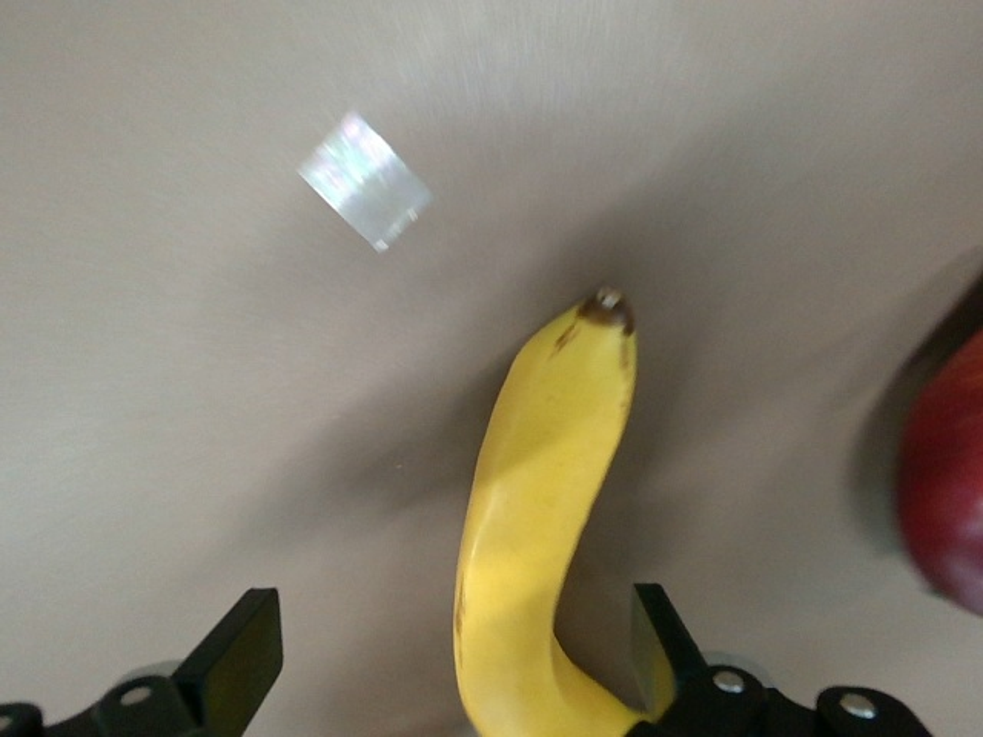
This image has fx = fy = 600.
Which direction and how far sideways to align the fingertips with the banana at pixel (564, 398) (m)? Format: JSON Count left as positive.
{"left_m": -0.029}
